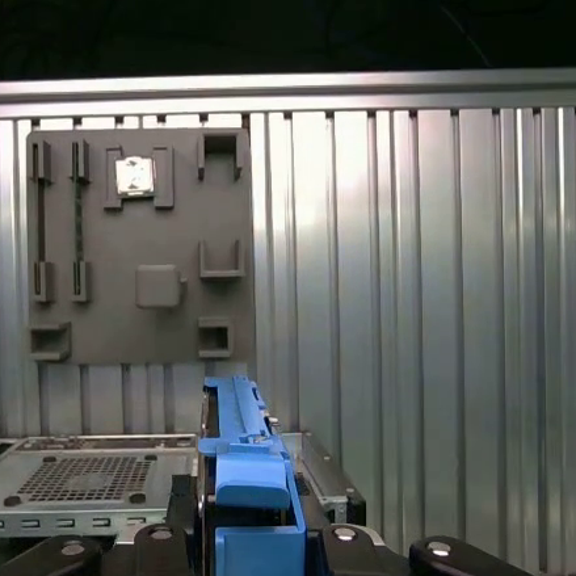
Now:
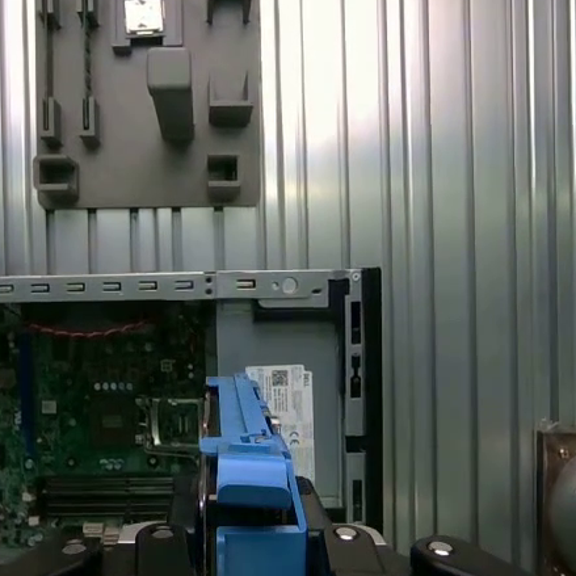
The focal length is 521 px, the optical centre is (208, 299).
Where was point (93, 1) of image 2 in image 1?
[84, 165]
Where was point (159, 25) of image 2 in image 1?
[150, 186]
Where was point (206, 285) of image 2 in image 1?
hidden
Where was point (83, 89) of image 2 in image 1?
[74, 252]
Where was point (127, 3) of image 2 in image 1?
[118, 163]
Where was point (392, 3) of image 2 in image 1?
[384, 156]
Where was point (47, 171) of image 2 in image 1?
[39, 337]
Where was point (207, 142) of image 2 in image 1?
[198, 299]
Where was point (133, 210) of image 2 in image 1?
[124, 366]
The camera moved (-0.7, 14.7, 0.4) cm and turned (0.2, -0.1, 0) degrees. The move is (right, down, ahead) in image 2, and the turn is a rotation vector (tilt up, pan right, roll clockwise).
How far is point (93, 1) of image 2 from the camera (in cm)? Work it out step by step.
In image 1: (84, 165)
Lens distortion: small
Without the rotation = (84, 165) rotated by (-0.2, 0.1, 0) degrees = (85, 167)
Disparity in y = 167 − 1 = 166 px
Pixels from centre = 167 − 299 = -132 px
Depth = (focal length × move down − pixels from centre × move ahead) / disparity = (521 × 14.7 − (-132) × 0.4) / 166 = (7658.7 − (-52.8)) / 166 = 7711.5 / 166 = 46.5 cm
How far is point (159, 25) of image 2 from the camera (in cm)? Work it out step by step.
In image 1: (150, 186)
Lens distortion: small
Without the rotation = (150, 186) rotated by (-0.2, 0.1, 0) degrees = (151, 188)
Disparity in y = 188 − 25 = 163 px
Pixels from centre = 188 − 299 = -111 px
Depth = (focal length × move down − pixels from centre × move ahead) / disparity = (521 × 14.7 − (-111) × 0.4) / 163 = (7658.7 − (-44.4)) / 163 = 7703.1 / 163 = 47.3 cm
